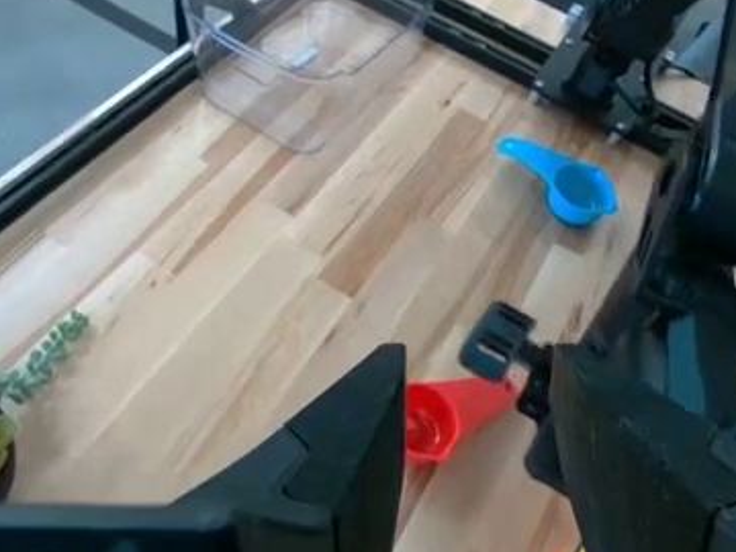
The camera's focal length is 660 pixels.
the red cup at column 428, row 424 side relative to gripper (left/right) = Left.
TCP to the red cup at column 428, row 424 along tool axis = 35.0 centimeters.
